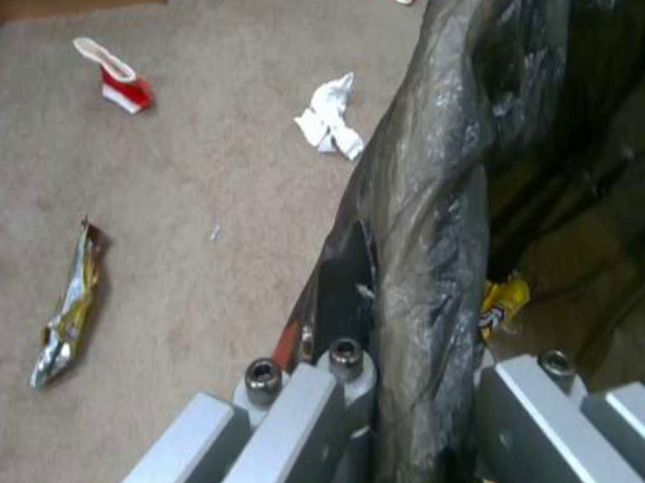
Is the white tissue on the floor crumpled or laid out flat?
The white tissue is crumpled.
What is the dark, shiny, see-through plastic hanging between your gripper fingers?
It is a bin bag lining a trash bin.
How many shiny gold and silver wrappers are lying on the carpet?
Just one.
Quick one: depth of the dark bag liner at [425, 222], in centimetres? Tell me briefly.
The camera is 10.9 cm from the dark bag liner at [425, 222].
